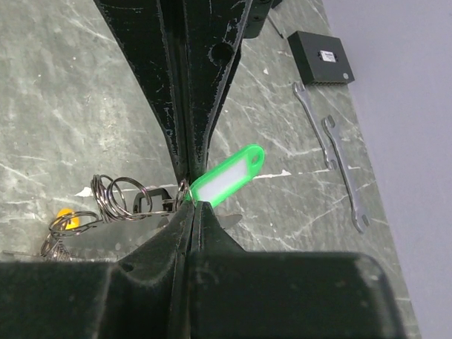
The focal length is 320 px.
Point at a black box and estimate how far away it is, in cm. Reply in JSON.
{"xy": [318, 53], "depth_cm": 62.1}
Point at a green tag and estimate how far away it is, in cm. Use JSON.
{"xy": [216, 185], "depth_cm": 15.4}
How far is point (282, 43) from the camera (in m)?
0.597
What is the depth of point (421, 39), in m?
0.605
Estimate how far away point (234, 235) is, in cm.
41.3
